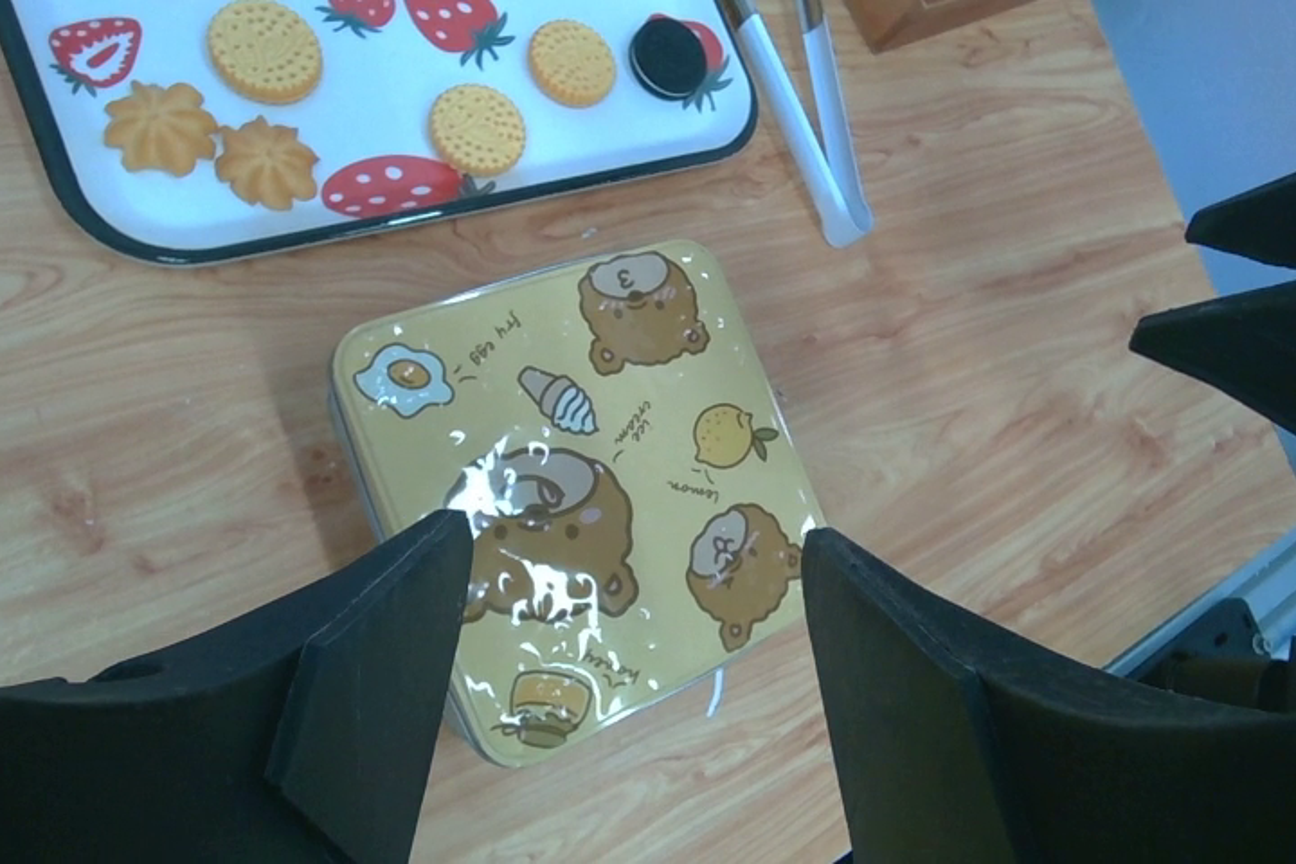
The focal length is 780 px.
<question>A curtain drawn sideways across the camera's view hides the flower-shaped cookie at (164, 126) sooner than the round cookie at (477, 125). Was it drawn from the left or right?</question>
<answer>Left</answer>
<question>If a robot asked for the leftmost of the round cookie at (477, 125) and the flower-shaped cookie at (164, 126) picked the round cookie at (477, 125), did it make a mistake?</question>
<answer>Yes</answer>
